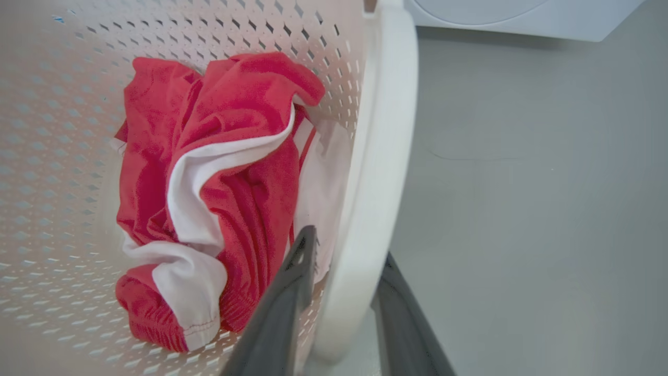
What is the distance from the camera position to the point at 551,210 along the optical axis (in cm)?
21.6

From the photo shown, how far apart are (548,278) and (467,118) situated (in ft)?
0.502

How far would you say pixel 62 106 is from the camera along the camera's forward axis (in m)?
0.204

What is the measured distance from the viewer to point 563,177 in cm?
21.9

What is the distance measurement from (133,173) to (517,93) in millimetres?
329

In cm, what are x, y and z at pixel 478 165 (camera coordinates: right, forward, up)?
(12.8, 23.0, 3.8)

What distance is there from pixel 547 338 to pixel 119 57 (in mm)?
419

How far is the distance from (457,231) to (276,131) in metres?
0.174

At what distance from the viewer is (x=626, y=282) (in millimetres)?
197

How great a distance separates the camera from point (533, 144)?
0.226 metres

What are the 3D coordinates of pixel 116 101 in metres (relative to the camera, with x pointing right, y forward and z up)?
(-0.200, 0.228, 0.097)

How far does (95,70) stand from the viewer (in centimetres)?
21.0

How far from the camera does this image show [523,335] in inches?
7.99

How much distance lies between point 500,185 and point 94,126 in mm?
366

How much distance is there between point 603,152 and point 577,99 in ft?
0.173

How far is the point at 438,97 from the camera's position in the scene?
0.241 metres

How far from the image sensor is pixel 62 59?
0.624 feet

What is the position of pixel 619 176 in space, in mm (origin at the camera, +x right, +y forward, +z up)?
(244, 212, 27)
